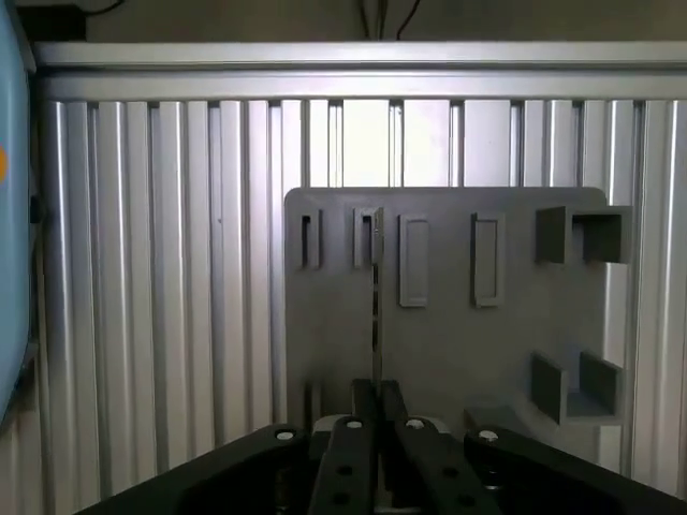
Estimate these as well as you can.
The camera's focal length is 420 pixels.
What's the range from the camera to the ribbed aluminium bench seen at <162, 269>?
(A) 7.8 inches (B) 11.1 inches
B
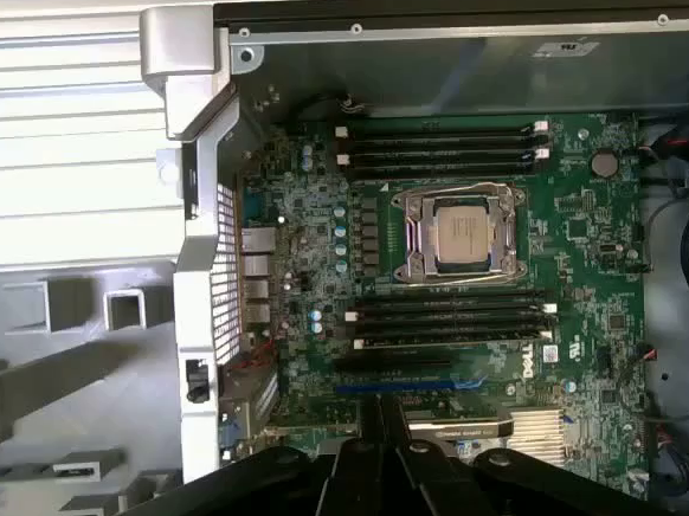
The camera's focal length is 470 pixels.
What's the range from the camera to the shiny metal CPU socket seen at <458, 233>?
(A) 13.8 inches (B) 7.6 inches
A
